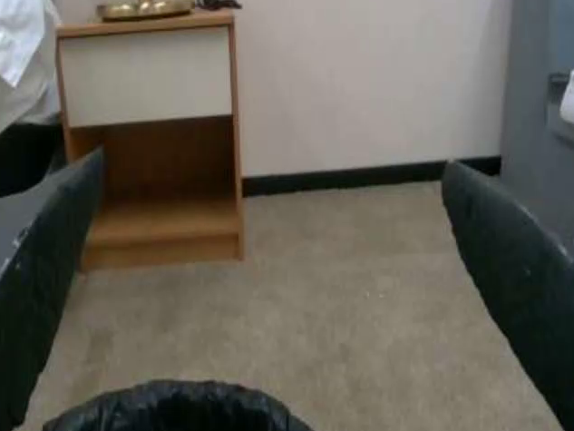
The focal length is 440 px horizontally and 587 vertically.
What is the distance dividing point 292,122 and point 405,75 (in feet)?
1.157

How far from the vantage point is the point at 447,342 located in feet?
2.808

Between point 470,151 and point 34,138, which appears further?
point 470,151

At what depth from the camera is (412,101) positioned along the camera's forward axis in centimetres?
137.0

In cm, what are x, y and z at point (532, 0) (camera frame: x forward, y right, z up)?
(124.0, 66.2, 43.9)

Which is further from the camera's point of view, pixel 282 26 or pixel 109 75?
pixel 282 26

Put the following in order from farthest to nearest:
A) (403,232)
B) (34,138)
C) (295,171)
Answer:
(295,171) > (403,232) > (34,138)

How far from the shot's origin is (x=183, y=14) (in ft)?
3.260

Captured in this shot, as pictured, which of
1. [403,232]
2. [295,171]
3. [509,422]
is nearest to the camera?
[509,422]

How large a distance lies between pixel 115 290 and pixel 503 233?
0.965 meters

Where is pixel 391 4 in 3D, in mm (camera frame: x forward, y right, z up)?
(1287, 299, 458)

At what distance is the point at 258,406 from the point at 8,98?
58.3 centimetres

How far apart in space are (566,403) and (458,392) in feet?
2.352

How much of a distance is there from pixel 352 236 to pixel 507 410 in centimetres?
50.0

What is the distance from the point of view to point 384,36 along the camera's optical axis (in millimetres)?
1307

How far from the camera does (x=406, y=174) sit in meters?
1.424

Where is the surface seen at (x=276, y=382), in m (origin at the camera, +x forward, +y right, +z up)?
(0.769, -0.020, -0.212)

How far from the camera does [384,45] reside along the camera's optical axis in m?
1.315

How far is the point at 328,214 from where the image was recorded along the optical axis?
4.164 feet

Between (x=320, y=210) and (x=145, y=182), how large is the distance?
519 millimetres

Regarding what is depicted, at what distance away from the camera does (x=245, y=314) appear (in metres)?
0.915

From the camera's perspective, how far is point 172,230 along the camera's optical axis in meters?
1.052
